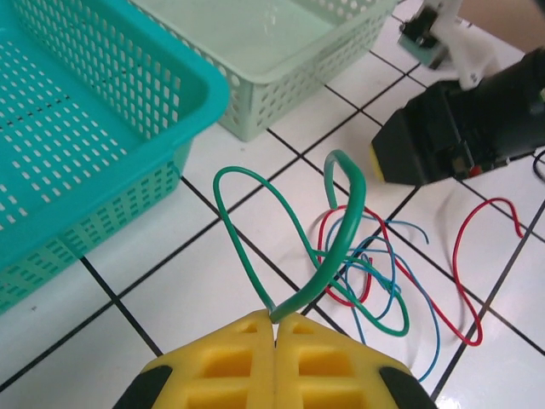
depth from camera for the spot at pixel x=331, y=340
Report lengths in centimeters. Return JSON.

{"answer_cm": 7.4}

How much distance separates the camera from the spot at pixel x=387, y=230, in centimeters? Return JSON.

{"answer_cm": 29.1}

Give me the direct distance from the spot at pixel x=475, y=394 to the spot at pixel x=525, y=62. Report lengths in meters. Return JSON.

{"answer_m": 0.218}

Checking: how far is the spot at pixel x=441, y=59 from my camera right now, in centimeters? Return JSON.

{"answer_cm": 24.5}

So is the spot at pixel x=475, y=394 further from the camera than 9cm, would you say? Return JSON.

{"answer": true}

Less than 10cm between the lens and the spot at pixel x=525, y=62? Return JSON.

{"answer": false}

